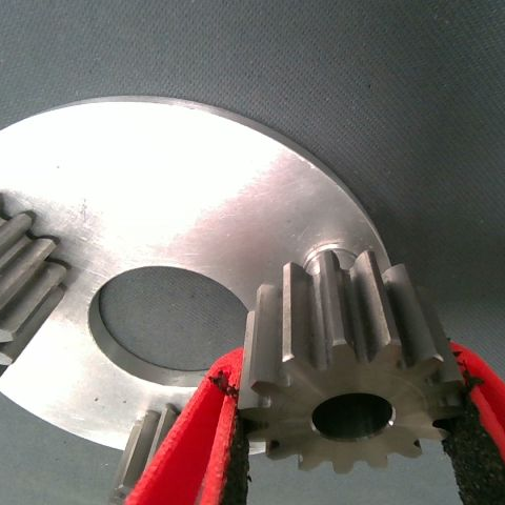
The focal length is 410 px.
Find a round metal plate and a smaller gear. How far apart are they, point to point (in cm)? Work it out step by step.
Round metal plate: pixel (138, 181), depth ~ 9.1 cm
Smaller gear: pixel (350, 372), depth ~ 6.9 cm
Difference across the image ~ 5.9 cm
Depth difference = 9.1 - 6.9 = 2.2 cm
Straight-line distance = sqrt(difference across the image**2 + depth difference**2) = sqrt(5.9**2 + 2.2**2) = 6.3 cm
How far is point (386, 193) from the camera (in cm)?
10.2
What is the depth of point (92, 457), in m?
0.169
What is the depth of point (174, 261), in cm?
10.5
